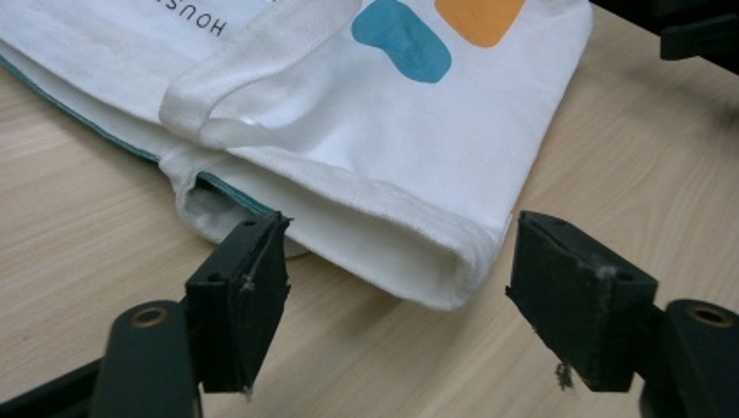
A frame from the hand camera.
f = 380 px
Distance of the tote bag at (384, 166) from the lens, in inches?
Approx. 7.3 inches.
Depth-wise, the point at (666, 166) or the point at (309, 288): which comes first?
The point at (309, 288).
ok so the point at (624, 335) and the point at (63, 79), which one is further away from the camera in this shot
The point at (63, 79).
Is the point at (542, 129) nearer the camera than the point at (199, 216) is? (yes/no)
No.
